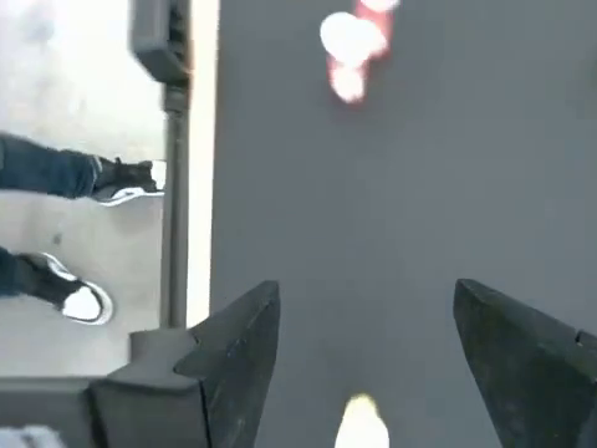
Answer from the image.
How far back from the lens is point column 319, row 266?
A) 53.5 cm B) 28.0 cm
Answer:
B) 28.0 cm
In the actual world, the pale yellow-tinted bottle at column 361, row 421 is how far from point column 319, row 266?
A) 10.1 cm B) 5.6 cm
Answer:
A) 10.1 cm
distance from camera to the pale yellow-tinted bottle at column 361, row 421?
A) 23.1 cm B) 8.3 cm C) 16.5 cm D) 11.7 cm
Answer:
A) 23.1 cm
